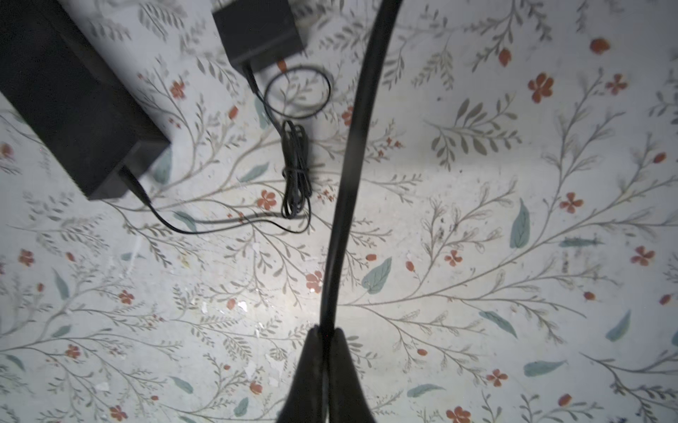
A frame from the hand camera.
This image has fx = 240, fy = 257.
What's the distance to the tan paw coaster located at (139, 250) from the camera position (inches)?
I don't see any tan paw coaster in this image.
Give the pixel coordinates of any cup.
I don't see the cup anywhere in the frame.
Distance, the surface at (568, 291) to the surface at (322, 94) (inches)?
9.1 inches.
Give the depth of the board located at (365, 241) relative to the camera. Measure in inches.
I don't see the board anywhere in the frame.
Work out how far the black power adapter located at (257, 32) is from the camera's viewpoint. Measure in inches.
6.0 inches.
